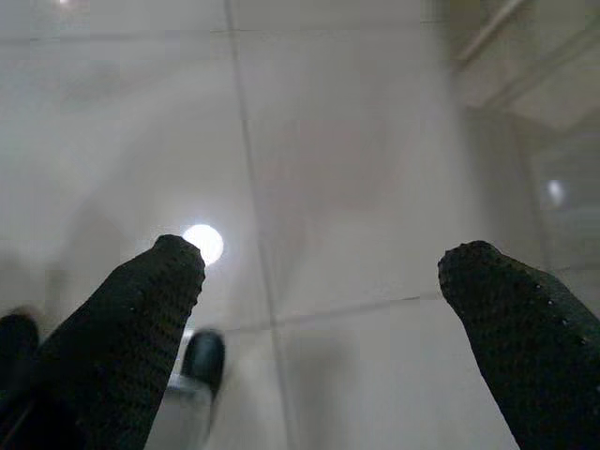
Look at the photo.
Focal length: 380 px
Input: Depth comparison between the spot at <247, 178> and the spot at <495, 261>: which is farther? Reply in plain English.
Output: The spot at <247, 178> is further away.
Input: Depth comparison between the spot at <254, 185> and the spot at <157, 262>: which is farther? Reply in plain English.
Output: The spot at <254, 185> is further away.
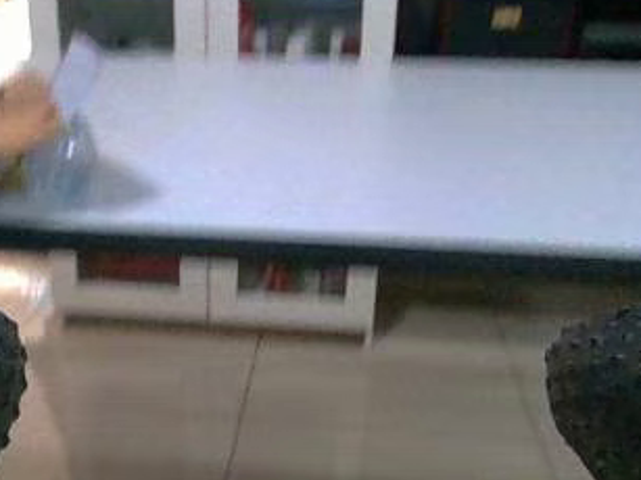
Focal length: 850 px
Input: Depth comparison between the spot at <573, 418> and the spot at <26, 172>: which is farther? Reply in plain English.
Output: The spot at <26, 172> is further away.
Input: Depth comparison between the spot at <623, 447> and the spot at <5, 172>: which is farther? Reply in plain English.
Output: The spot at <5, 172> is further away.
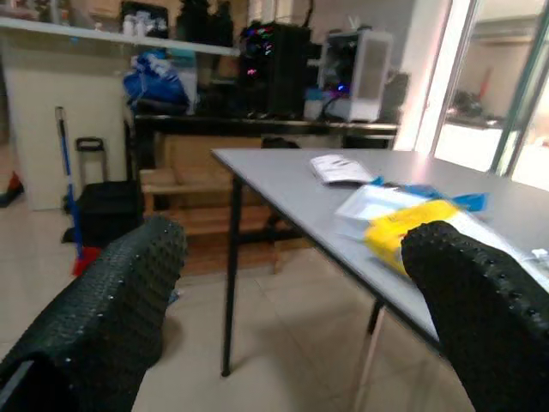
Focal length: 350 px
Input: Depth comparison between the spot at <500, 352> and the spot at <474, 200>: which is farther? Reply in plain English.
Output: The spot at <474, 200> is further away.
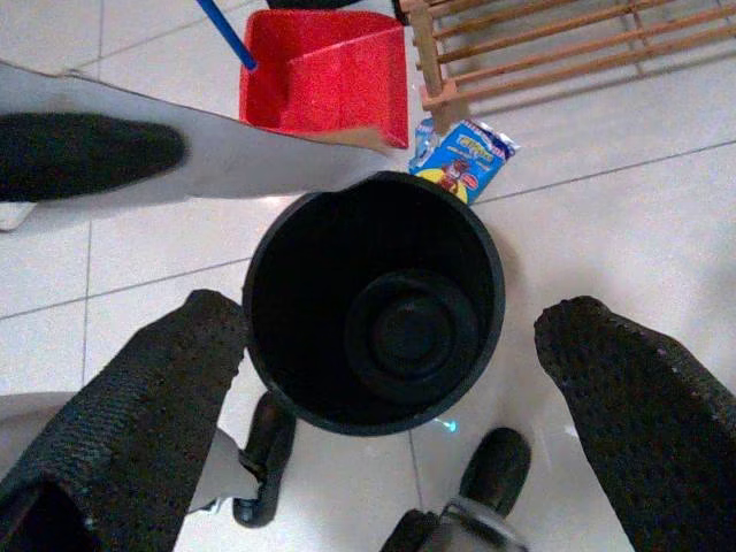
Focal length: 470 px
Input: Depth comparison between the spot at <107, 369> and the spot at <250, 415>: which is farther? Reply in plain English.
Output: The spot at <250, 415> is further away.
